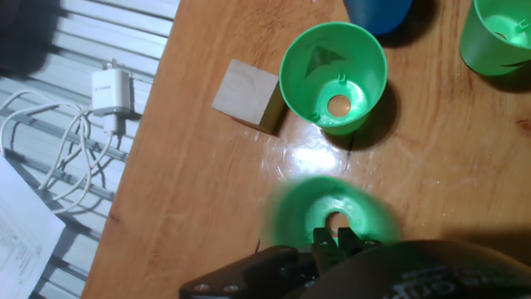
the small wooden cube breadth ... 6.5 centimeters
